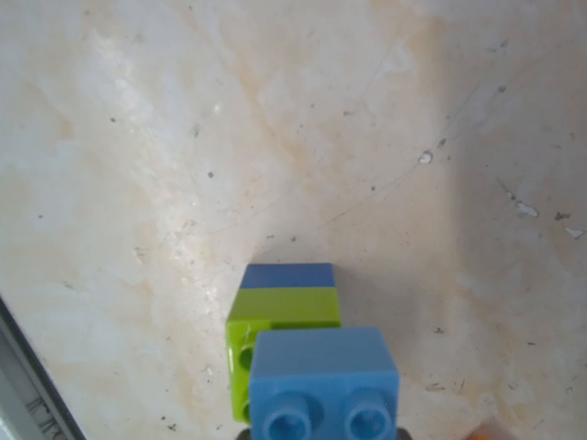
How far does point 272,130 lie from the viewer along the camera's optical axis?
11.8 centimetres

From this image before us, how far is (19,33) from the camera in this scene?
0.114 m

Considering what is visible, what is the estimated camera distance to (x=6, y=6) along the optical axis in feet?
0.367

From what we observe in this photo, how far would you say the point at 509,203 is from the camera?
0.122 metres

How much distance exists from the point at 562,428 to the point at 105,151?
0.709ft

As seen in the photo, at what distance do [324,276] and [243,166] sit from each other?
0.144 ft

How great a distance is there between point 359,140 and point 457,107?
0.112ft

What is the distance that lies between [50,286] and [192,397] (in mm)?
66

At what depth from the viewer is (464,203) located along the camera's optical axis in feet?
0.403

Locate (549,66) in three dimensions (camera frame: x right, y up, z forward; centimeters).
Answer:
(8.4, 4.7, 11.0)

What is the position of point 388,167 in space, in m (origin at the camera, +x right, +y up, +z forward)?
(0.033, 0.017, 0.120)

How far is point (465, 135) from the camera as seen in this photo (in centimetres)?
11.7

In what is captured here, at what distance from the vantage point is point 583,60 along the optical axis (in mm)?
109

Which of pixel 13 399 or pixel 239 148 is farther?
pixel 13 399

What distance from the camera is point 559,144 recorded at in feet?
0.382

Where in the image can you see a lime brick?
[282, 306]

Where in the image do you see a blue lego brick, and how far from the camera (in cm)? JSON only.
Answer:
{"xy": [324, 393], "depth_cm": 6.9}

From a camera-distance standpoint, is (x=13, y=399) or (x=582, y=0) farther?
(x=13, y=399)
